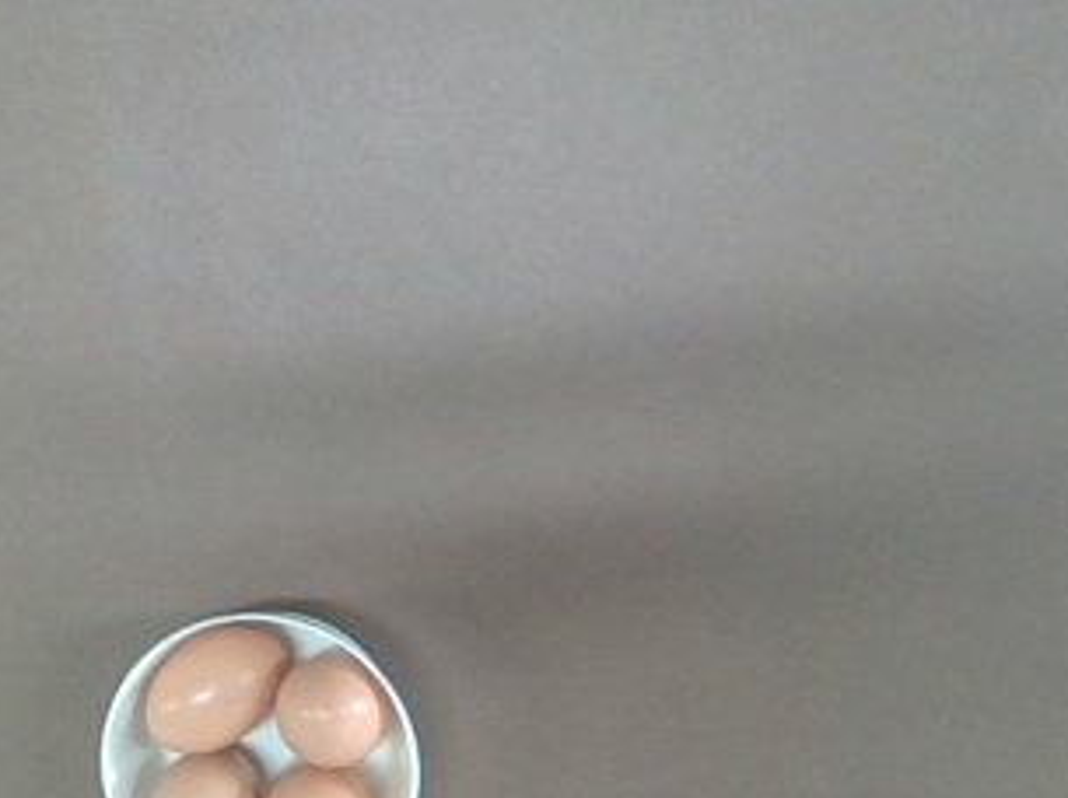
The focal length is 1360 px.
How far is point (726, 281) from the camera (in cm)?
51.5
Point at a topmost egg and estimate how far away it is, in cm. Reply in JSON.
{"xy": [211, 691], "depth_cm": 50.8}
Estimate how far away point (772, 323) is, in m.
0.515
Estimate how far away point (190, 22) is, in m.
0.522
